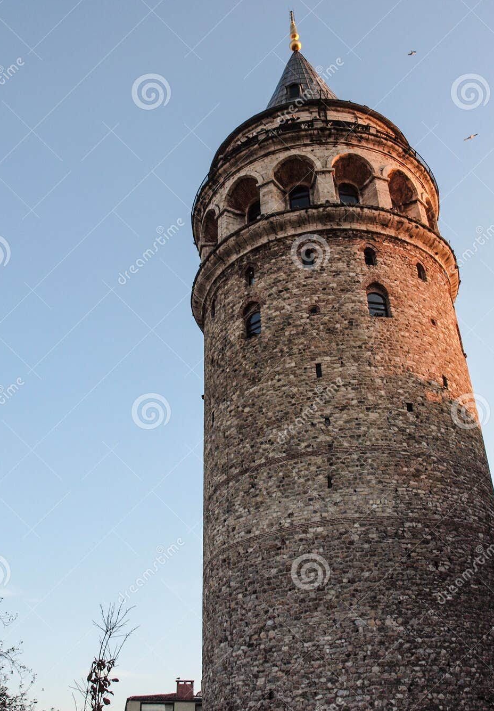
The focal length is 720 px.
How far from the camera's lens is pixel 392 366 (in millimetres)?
17780

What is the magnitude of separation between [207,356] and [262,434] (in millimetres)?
4505

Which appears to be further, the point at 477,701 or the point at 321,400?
the point at 321,400

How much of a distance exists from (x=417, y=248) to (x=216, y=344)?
6.45 m

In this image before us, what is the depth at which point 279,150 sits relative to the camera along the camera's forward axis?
72.4 feet

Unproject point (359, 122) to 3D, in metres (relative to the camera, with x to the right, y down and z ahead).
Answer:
(3.64, -7.52, 23.12)

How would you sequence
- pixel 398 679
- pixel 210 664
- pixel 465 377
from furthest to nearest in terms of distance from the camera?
pixel 465 377
pixel 210 664
pixel 398 679

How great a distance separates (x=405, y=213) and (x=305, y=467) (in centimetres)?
989

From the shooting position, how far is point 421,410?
17.5 meters

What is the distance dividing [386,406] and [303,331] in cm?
292

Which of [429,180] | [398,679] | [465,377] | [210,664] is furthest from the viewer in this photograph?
[429,180]

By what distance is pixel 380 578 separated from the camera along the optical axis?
1496cm

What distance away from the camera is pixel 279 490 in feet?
54.3

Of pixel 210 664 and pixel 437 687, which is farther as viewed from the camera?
pixel 210 664

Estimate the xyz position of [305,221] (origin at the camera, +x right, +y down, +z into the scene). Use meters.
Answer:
(1.64, -3.75, 20.00)

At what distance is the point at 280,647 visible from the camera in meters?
14.9

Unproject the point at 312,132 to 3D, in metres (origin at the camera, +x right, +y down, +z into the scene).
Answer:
(2.01, -6.83, 21.87)

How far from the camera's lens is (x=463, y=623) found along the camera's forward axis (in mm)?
15045

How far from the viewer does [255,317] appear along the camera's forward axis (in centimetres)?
1992

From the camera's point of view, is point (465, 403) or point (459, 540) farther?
point (465, 403)

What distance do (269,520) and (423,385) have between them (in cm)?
516

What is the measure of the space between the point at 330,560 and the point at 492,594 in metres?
3.85

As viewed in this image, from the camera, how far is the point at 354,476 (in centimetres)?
1609
